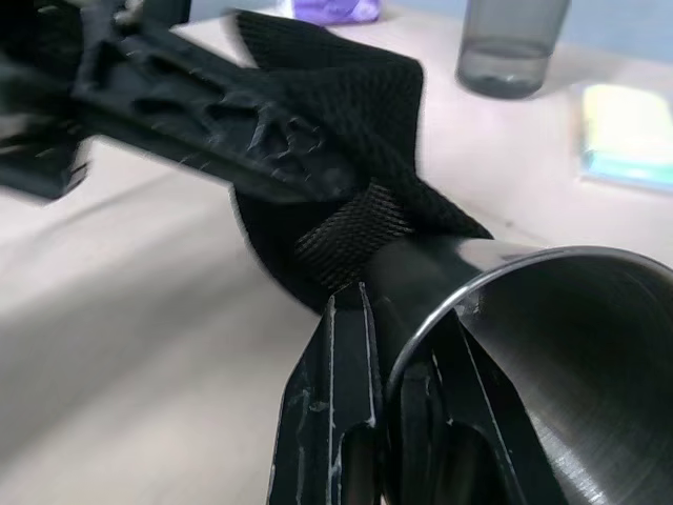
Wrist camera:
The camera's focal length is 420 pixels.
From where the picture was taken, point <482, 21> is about 356mm away.
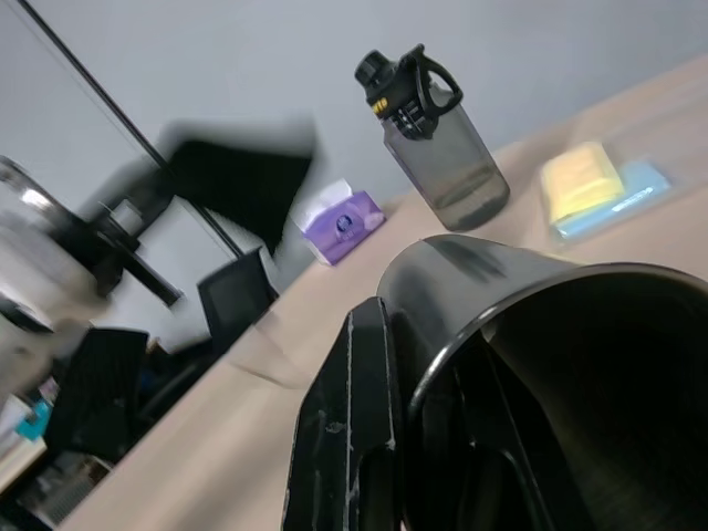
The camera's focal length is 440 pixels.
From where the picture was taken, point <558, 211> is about 358mm away.
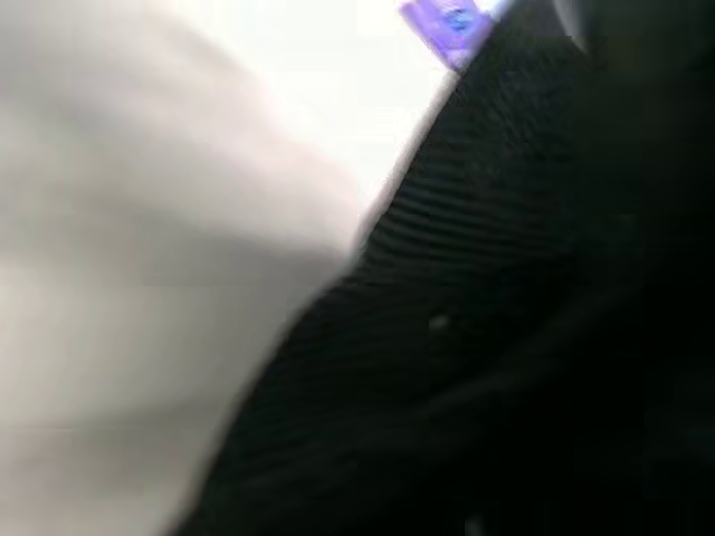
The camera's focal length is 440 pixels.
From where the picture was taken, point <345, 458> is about 65mm away.
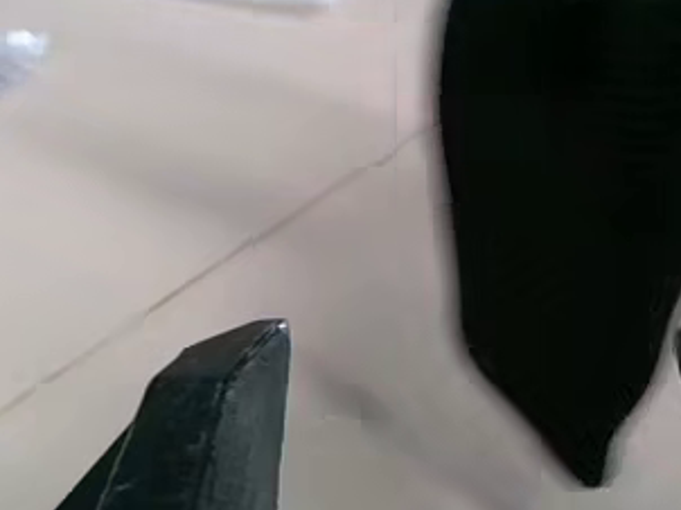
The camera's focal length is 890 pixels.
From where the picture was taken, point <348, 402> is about 268mm away.
